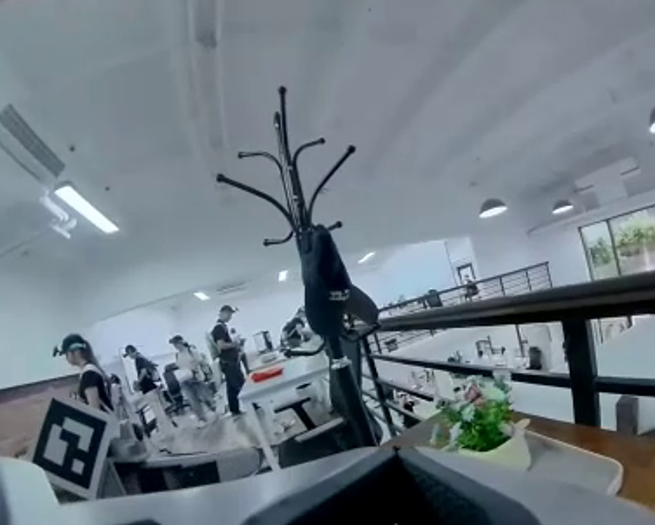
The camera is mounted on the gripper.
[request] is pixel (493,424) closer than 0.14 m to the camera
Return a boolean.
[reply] False
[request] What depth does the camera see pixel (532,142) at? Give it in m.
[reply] 3.8
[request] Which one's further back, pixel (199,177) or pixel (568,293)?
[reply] pixel (199,177)
